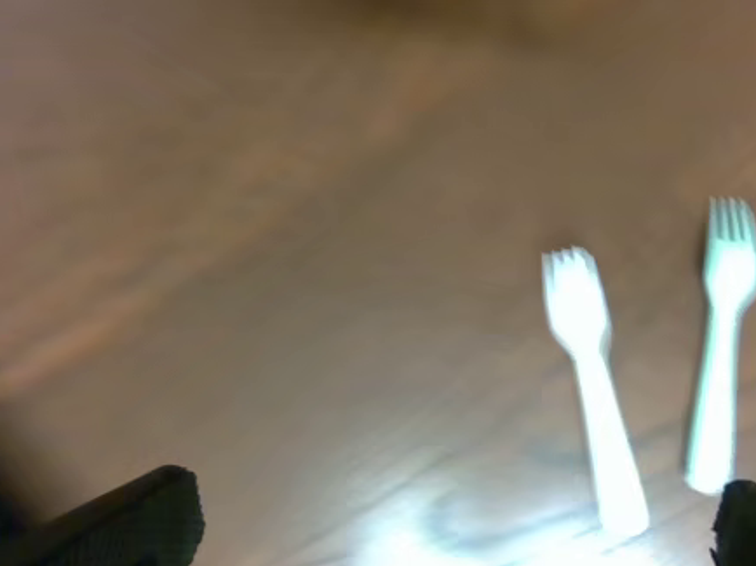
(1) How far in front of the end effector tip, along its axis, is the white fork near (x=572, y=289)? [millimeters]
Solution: Still 208 millimetres.
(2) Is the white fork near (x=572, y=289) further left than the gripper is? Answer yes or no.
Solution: No.
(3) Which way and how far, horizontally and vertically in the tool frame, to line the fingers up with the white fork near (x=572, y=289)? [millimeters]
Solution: You'd move 62 millimetres to the right and 44 millimetres down.
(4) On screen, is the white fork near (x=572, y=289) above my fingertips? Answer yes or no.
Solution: Yes.
